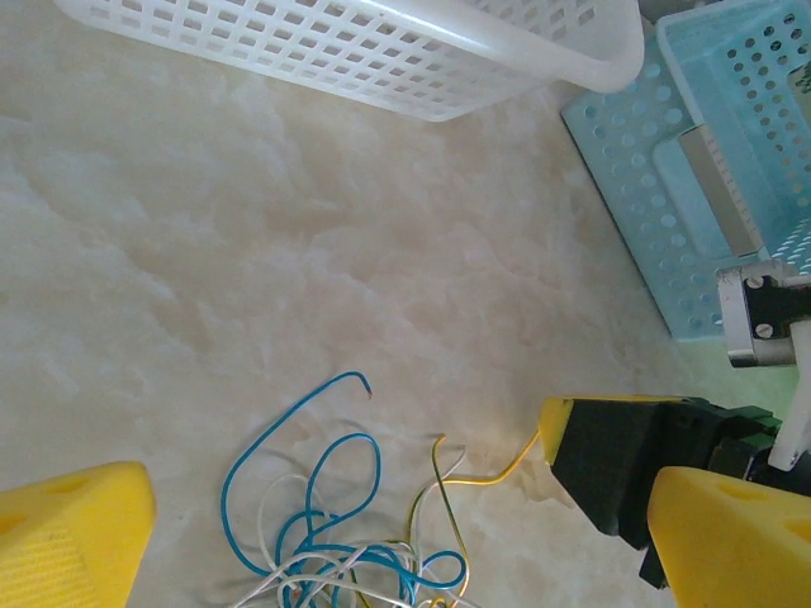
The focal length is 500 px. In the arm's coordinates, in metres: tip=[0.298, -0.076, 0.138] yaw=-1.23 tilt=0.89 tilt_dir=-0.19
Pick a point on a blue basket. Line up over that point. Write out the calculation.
Blue basket: pixel (657, 231)
Spot straight below the gripper: (231, 469)
Error right in the picture ≈ 0.256 m
Error up in the picture ≈ 0.151 m
Picture right, in the arm's axes = (cos(yaw), sin(yaw)) = (cos(-1.23), sin(-1.23)) = (0.334, -0.942)
Picture up, in the arm's axes = (-sin(yaw), cos(yaw)) = (0.942, 0.334)
Move = error right × picture right + error up × picture up = 0.256 × (0.334, -0.942) + 0.151 × (0.942, 0.334) = (0.228, -0.191) m
Goal = tip + move = (0.298, -0.076) + (0.228, -0.191) = (0.526, -0.267) m
Length of the move = √(0.228² + (-0.191)²) = 0.297 m
Lined up before moving (within 0.02 m)? 0.297 ≥ 0.02, so no
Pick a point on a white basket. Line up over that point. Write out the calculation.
White basket: pixel (432, 60)
Spot straight below the gripper: (231, 469)
Error right in the picture ≈ 0.045 m
Error up in the picture ≈ 0.160 m
Picture right, in the arm's axes = (cos(yaw), sin(yaw)) = (cos(-1.23), sin(-1.23)) = (0.334, -0.942)
Picture up, in the arm's axes = (-sin(yaw), cos(yaw)) = (0.942, 0.334)
Move = error right × picture right + error up × picture up = 0.045 × (0.334, -0.942) + 0.160 × (0.942, 0.334) = (0.166, 0.011) m
Goal = tip + move = (0.298, -0.076) + (0.166, 0.011) = (0.464, -0.065) m
Length of the move = √(0.166² + 0.011²) = 0.166 m
Lined up before moving (within 0.02 m)? 0.166 ≥ 0.02, so no
